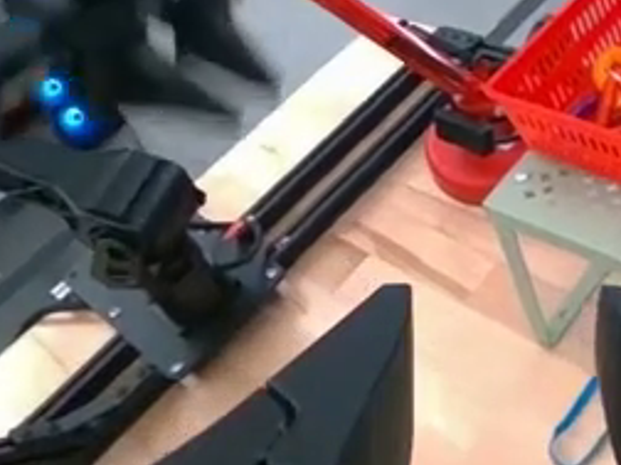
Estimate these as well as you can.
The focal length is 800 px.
[request] Could you tell me how far apart point [346, 367] and point [427, 289] really are? In inches, please.
[reply] approximately 22.6 in
[request] Could you tell me how far apart point [25, 335] and point [383, 148] really are? In inches, please.
[reply] approximately 15.0 in
[request] Could you tell me how far apart point [279, 449] and point [28, 212] really are? In inches, please.
[reply] approximately 87.4 in
[request] Is point [28, 212] nearer the camera than point [427, 289], or is it the reverse?
[reply] point [427, 289]
[request] Depth estimate for point [383, 148], please. In inches, please.
[reply] approximately 30.0 in
